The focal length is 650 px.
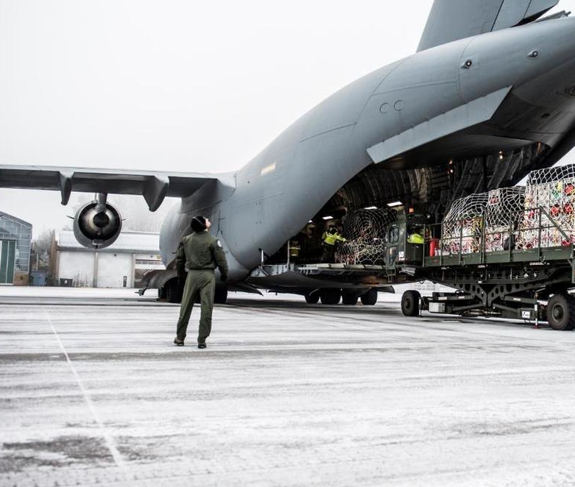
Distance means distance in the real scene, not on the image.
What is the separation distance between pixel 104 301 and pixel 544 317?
12320 mm

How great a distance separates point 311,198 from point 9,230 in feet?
133

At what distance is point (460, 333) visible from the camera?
929 cm

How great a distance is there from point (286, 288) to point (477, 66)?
10110 millimetres

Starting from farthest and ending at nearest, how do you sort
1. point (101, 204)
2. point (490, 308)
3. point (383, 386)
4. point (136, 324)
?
point (101, 204) → point (490, 308) → point (136, 324) → point (383, 386)

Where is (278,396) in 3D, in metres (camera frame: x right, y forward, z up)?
(-0.05, 4.04, -0.94)

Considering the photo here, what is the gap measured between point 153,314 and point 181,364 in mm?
6923

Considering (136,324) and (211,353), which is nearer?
(211,353)

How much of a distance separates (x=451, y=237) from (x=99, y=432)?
10886mm

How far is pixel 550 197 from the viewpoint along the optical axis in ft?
35.6

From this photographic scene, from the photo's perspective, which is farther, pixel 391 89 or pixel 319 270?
pixel 319 270

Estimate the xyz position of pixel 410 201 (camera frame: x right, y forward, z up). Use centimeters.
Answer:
(285, 1499, 96)

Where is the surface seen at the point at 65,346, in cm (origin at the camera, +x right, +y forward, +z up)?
(-216, 645, -100)

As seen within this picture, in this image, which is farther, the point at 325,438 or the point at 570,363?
the point at 570,363

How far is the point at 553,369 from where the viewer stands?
549 centimetres

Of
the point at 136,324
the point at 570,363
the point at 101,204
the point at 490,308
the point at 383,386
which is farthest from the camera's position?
the point at 101,204

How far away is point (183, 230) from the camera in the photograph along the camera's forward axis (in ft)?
70.1

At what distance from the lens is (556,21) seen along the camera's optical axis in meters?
10.4

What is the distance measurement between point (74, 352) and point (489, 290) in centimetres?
883

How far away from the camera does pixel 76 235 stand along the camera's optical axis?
67.9 ft

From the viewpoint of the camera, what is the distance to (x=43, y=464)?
8.37ft

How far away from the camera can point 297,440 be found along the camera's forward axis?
3.00 metres

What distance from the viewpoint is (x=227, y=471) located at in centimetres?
253
